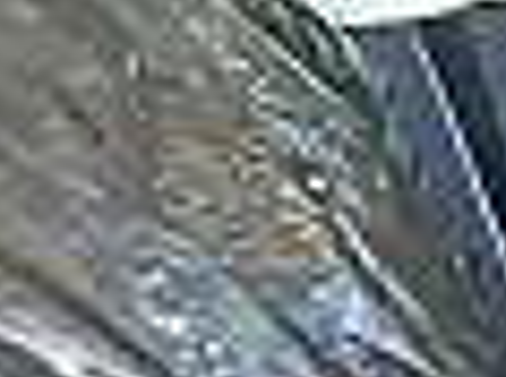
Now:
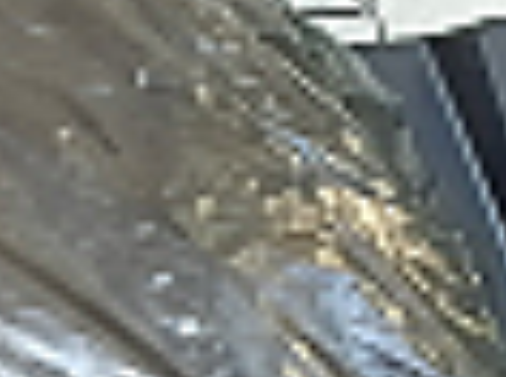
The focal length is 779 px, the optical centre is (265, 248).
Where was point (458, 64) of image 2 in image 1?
[449, 48]
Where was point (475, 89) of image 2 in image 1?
[467, 76]
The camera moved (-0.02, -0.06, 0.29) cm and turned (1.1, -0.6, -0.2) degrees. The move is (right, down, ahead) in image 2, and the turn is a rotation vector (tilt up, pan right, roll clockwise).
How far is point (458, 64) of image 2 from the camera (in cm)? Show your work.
Match in image 1: (449, 48)
Lens distortion: small
Without the rotation = (449, 48) rotated by (-1.1, 0.6, 0.2) degrees = (457, 64)
Disparity in x = 457 − 458 = -1 px, too small to triangulate
Estimated depth ≈ 54.2 cm
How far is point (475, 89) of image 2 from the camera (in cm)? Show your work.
Match in image 1: (467, 76)
Lens distortion: small
Without the rotation = (467, 76) rotated by (-1.1, 0.6, 0.2) degrees = (475, 92)
Disparity in y = 92 − 89 = 3 px, too small to triangulate
Estimated depth ≈ 53.2 cm
